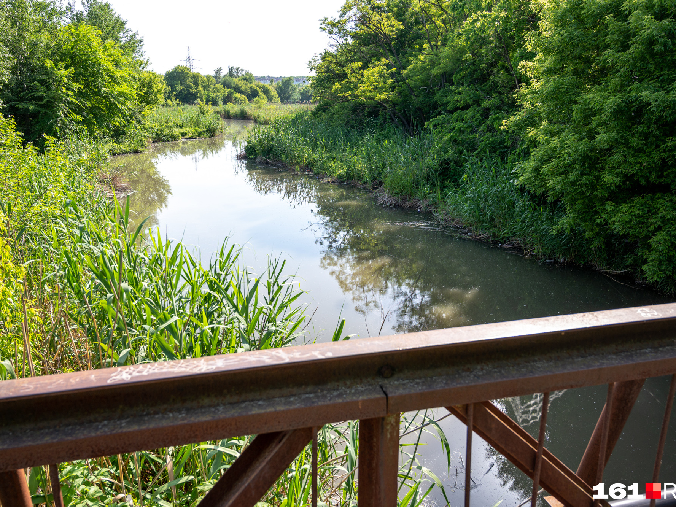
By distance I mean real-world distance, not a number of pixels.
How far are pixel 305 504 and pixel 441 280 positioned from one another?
529 centimetres

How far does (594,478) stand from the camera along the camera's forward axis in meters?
1.18

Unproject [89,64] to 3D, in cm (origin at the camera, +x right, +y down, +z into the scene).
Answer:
(-975, -743, 1736)

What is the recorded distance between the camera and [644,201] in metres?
6.01

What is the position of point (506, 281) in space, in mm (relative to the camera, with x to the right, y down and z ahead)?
(2570, 423, 6966)

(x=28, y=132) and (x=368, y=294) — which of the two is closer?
(x=368, y=294)

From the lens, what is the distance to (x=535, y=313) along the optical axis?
19.3ft

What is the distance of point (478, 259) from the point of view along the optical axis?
7879 millimetres

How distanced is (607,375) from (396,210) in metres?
10.1

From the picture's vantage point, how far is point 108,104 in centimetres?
1818

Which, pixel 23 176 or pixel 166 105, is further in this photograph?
pixel 166 105

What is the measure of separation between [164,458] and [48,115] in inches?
687

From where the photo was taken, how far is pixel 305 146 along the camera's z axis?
16.1 m

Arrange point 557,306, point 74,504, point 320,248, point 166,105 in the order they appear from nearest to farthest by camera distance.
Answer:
point 74,504, point 557,306, point 320,248, point 166,105

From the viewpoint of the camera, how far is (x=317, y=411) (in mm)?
741

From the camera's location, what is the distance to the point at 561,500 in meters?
1.10

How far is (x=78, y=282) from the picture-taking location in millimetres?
3213

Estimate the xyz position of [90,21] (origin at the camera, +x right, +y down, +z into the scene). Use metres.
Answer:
(-19.14, -17.99, 34.17)

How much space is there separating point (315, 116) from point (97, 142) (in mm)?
9312

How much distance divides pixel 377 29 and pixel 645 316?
16474mm

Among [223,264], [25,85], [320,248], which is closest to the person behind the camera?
[223,264]

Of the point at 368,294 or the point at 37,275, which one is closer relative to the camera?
the point at 37,275

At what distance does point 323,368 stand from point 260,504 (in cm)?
173
